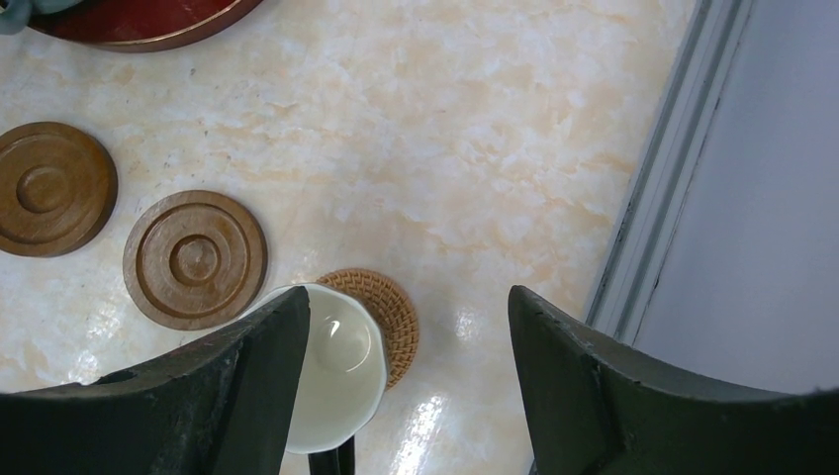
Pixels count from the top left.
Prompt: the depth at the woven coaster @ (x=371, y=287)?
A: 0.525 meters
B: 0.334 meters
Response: B

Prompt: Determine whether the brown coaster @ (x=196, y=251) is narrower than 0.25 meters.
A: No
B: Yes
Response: B

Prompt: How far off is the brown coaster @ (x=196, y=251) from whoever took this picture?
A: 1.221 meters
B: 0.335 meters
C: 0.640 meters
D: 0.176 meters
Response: B

